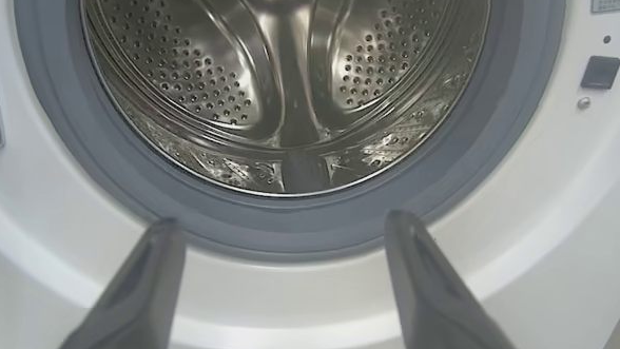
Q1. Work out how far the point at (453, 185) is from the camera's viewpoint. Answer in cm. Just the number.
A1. 37.9

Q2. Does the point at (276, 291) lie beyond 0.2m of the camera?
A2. Yes

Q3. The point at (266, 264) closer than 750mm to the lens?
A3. Yes

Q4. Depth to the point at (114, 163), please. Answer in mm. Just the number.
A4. 344

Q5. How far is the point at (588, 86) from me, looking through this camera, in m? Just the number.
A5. 0.352

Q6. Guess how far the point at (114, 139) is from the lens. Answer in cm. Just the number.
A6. 34.4

